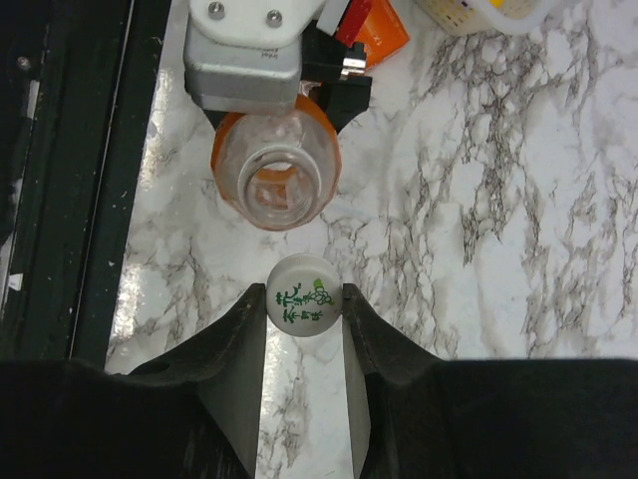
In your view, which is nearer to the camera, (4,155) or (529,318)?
(4,155)

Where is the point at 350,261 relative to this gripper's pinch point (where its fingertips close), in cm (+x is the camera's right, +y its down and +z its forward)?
(3.8, 0.3, 29.3)

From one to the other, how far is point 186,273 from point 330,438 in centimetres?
24.7

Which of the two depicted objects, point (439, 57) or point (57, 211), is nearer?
point (57, 211)

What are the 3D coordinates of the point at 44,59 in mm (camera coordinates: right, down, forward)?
(-263, -173, 367)

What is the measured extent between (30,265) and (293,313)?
1.168 feet

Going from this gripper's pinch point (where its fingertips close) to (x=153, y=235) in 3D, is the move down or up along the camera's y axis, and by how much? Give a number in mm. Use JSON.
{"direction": "up", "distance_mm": 26}

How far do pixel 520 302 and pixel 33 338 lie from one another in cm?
54.7

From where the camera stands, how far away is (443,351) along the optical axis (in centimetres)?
47.2

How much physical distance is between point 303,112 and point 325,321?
0.280ft

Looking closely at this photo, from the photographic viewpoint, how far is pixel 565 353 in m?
0.511

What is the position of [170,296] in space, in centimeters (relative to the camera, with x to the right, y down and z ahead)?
(-15.6, 5.7, 40.3)

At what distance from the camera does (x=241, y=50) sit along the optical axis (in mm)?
138

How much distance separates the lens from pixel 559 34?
0.488m

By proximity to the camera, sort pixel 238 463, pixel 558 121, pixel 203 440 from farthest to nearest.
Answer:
pixel 558 121
pixel 238 463
pixel 203 440

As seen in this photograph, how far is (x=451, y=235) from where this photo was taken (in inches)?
18.41

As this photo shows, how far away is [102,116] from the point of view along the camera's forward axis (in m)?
0.385

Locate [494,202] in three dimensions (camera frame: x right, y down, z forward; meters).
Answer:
(0.213, -0.048, 0.478)

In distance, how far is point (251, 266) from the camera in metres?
0.419

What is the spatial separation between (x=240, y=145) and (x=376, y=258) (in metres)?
0.313

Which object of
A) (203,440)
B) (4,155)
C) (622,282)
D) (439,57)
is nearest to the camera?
(203,440)

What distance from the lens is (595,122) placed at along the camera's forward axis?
50.5cm

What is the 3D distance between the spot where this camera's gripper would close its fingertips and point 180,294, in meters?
0.294

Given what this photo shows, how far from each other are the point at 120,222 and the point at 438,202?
13.80 inches

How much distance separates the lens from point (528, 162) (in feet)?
1.595

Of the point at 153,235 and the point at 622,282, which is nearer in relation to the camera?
the point at 153,235

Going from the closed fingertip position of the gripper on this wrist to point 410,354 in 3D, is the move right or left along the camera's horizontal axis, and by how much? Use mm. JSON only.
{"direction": "right", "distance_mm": 24}
